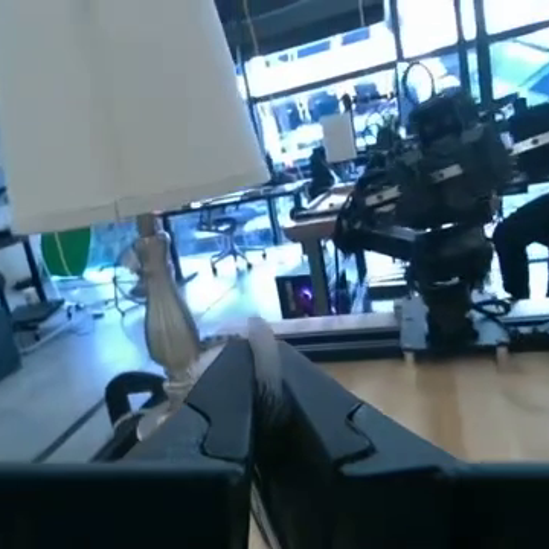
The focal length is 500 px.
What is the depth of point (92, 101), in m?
0.378
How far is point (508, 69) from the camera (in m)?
3.534
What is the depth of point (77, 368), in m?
3.314
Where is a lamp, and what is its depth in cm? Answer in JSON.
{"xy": [128, 138], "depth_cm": 38.0}
